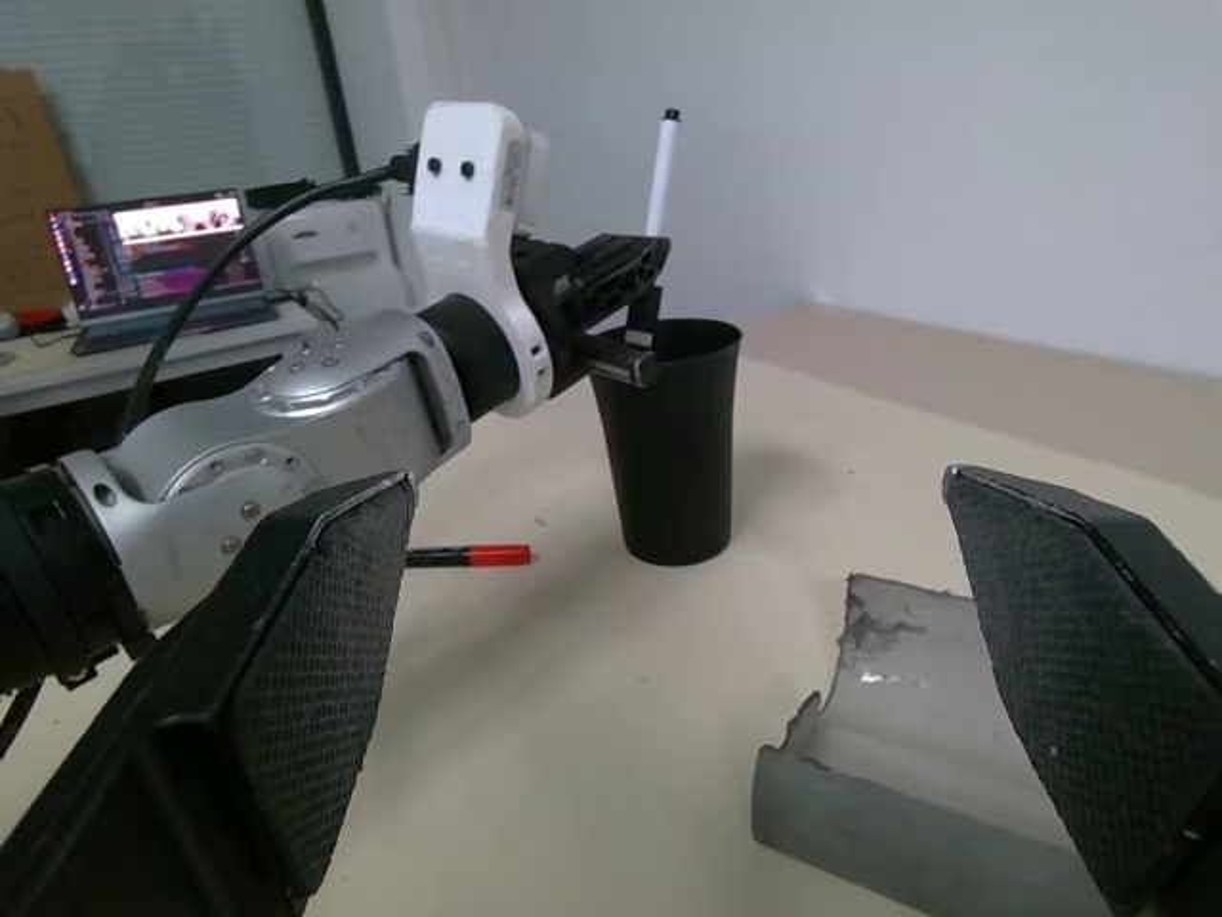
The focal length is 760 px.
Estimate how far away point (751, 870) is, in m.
0.23
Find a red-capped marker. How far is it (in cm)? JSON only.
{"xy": [472, 554], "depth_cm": 42.7}
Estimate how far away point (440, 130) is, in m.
0.26
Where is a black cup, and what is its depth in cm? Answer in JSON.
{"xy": [669, 430], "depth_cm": 35.6}
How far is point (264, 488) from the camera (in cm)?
21.6
